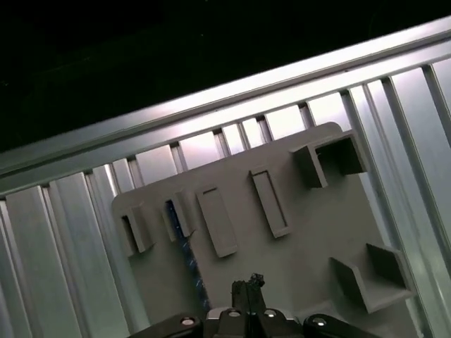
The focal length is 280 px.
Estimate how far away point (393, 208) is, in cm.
24.4
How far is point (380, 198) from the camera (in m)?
0.244
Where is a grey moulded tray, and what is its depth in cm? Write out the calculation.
Location: (252, 211)
Edge pixels: (146, 306), (376, 227)
Size in pixels = √((376 - 146)² + (306 - 227)²) = 243 px
True size ≈ 20.5 cm
Depth = focal length · true size / size in pixels = 280 · 20.5 / 243 = 23.6 cm
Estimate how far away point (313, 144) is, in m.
0.201
